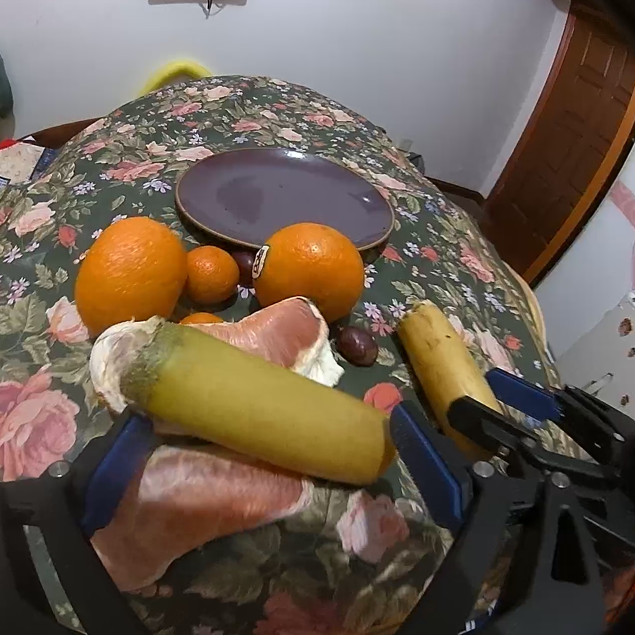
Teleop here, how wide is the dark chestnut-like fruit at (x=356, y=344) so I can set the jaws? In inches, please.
1.0
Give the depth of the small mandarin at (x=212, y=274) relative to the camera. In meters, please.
0.176
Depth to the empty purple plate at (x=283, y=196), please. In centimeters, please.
27.8
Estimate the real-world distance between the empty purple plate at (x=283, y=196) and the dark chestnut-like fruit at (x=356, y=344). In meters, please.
0.174
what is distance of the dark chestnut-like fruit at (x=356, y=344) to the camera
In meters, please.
0.171
